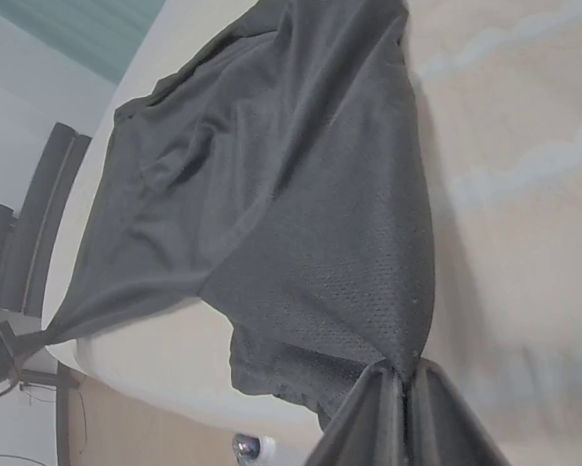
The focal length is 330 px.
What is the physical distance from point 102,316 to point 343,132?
0.342m

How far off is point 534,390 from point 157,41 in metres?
0.996

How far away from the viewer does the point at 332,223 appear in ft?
0.480

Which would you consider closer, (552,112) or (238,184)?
(552,112)

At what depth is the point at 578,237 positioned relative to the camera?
8.7cm

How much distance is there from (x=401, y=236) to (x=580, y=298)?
0.068 metres

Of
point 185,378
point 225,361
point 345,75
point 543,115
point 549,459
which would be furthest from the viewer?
point 185,378

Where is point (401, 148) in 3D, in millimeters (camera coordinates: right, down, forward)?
(47, -36, 133)

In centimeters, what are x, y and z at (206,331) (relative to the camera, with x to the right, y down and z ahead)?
(-6.0, 6.8, 23.6)

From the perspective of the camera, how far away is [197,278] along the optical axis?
24.3 cm

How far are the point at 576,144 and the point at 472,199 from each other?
0.159 ft

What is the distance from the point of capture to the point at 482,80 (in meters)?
0.128

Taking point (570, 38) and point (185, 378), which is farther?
point (185, 378)

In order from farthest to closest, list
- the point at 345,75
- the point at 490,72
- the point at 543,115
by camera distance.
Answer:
the point at 345,75 > the point at 490,72 > the point at 543,115

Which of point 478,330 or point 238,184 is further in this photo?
point 238,184

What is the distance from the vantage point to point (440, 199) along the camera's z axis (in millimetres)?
131

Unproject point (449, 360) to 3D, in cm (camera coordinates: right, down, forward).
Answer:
(5.8, 5.1, 11.3)

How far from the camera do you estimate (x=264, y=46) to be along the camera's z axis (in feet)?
0.851

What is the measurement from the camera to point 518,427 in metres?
0.090

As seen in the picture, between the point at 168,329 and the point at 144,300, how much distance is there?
43 mm

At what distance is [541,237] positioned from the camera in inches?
3.81

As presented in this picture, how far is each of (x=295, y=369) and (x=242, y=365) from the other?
0.045m

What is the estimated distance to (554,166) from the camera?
0.097 meters
